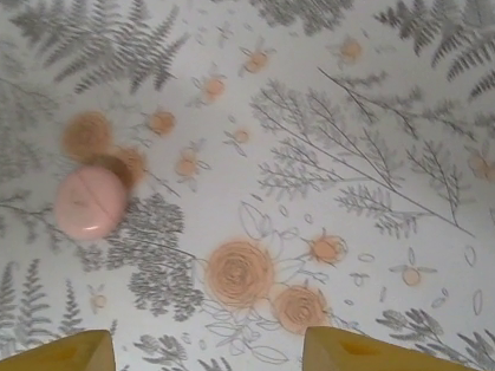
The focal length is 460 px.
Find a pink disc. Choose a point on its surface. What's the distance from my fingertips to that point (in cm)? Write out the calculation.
Where the fingertips would meet: at (209, 349), depth ≈ 9.3 cm
Pink disc: at (90, 200), depth ≈ 29.4 cm
Ahead = object depth - fingertip depth = 29.4 - 9.3 = 20.1 cm
Right of the fingertips ≈ -7.3 cm
Down from the fingertips ≈ -1.8 cm
Distance = sqrt(ahead^2 + right^2 + down^2) = sqrt(20.1^2 + (-7.3)^2 + (-1.8)^2) = 21.5 cm
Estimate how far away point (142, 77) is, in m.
0.338
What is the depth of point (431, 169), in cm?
27.2
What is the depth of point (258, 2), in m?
0.334
